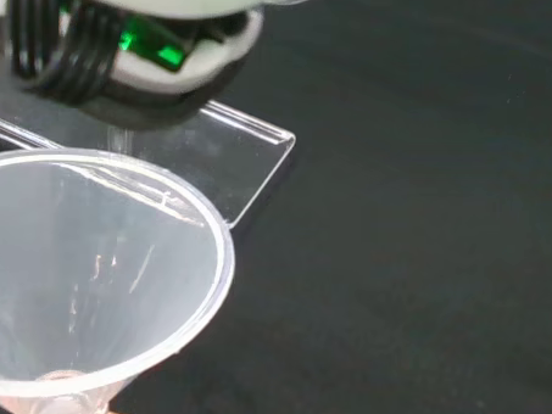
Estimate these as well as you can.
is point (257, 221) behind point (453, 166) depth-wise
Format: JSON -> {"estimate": false}
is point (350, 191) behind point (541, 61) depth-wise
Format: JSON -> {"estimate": false}
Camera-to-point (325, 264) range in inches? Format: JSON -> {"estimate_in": 15.8}
